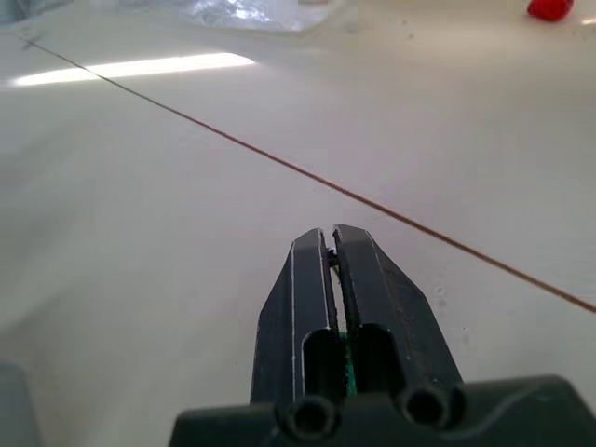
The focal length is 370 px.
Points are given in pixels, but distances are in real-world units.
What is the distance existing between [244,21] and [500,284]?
39.1 cm

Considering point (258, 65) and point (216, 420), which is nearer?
point (216, 420)

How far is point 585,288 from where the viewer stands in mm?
159

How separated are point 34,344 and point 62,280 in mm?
33

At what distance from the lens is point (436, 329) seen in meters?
0.065

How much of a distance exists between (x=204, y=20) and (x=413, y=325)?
46.4 cm

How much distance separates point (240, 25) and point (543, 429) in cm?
44.9

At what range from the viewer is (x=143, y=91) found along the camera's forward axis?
31.5 cm

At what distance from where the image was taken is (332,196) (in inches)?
8.22

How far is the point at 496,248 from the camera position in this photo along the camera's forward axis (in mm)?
176

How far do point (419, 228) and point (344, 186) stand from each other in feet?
0.166

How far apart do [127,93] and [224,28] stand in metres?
0.151

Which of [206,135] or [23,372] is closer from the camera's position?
[23,372]

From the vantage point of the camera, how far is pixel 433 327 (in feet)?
0.215

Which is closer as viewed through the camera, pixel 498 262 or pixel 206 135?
pixel 498 262

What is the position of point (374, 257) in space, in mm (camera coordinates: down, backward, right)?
(8, -78, 16)

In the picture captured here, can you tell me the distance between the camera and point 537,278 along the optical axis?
0.163 m

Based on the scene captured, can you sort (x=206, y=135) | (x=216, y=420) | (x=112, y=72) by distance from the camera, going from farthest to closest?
(x=112, y=72)
(x=206, y=135)
(x=216, y=420)

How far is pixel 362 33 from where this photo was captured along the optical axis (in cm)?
36.9

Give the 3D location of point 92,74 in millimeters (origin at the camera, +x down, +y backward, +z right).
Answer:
(-148, -354, -206)

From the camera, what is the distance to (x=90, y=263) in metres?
0.188

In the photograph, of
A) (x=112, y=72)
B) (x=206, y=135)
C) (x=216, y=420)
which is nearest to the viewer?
(x=216, y=420)

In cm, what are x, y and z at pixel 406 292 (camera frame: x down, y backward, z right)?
(1.4, -7.1, 2.1)
